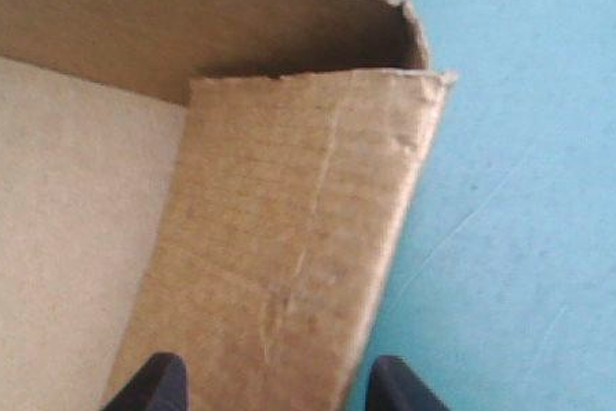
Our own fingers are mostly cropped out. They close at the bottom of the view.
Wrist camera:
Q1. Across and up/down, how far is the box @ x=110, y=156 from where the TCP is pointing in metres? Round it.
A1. Left 0.06 m, then up 0.01 m.

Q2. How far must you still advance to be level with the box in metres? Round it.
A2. 0.15 m.

